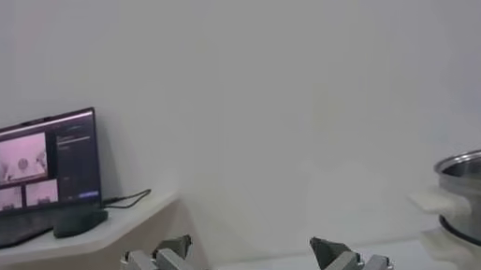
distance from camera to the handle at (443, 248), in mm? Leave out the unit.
385
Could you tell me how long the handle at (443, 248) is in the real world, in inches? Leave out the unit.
2.7
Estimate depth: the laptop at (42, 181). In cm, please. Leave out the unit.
80.7
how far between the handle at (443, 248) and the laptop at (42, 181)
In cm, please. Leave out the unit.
88.7
